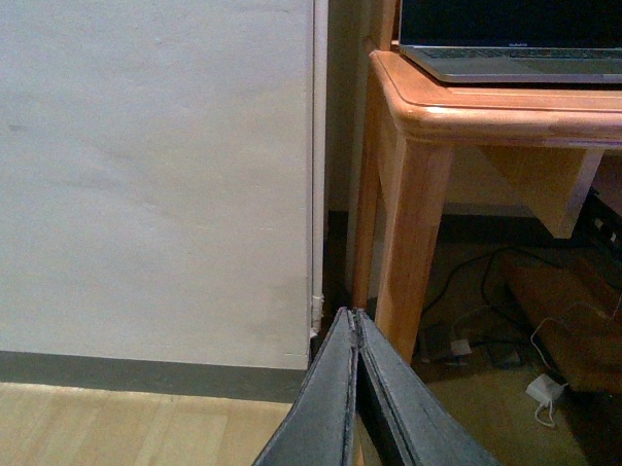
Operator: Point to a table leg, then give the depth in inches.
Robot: (411,221), 14 in
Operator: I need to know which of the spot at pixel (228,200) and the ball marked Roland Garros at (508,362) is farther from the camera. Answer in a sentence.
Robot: No ball marked Roland Garros in view, so I can't say.
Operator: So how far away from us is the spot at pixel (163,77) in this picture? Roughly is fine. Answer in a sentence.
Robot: From the lens, the spot at pixel (163,77) is about 23 in away.
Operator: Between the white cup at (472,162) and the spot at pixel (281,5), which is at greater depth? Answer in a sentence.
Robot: I'd need a view that shows the white cup, and this one doesn't.
